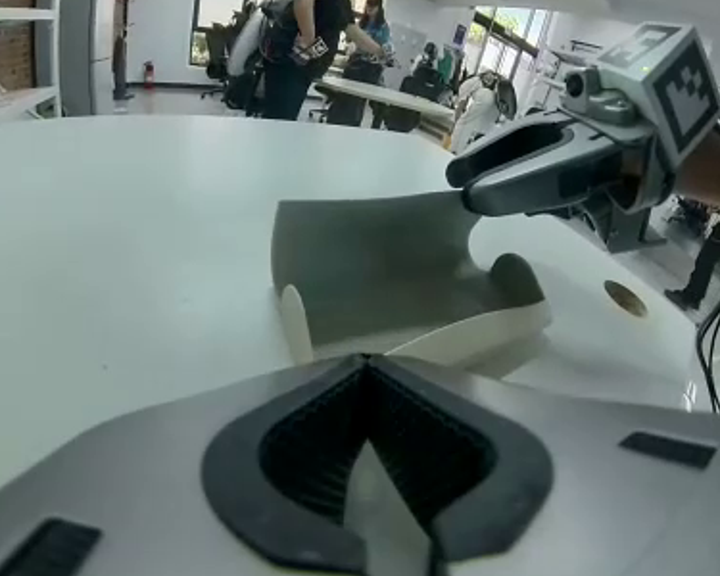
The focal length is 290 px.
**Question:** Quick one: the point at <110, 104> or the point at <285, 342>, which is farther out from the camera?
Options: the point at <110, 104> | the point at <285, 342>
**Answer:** the point at <110, 104>

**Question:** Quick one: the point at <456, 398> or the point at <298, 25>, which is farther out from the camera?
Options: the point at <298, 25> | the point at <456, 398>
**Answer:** the point at <298, 25>

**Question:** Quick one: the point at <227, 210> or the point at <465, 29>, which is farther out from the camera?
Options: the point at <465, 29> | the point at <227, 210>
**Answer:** the point at <465, 29>

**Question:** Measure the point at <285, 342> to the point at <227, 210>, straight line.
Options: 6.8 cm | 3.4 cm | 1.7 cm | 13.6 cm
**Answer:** 13.6 cm

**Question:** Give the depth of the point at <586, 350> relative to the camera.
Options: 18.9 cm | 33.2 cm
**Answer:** 18.9 cm

